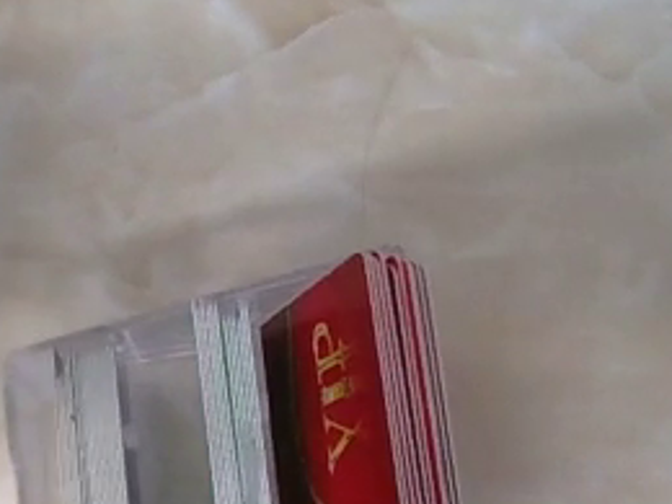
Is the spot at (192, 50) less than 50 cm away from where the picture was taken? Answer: Yep
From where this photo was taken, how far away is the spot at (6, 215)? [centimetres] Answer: The spot at (6, 215) sits about 29.7 cm away.
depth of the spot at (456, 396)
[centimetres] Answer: About 25.0 cm from the camera.
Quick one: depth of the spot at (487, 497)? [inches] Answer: I'd estimate 9.5 in.
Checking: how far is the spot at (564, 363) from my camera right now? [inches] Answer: Roughly 9.7 in from the viewpoint.
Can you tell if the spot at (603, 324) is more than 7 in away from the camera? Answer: Yep
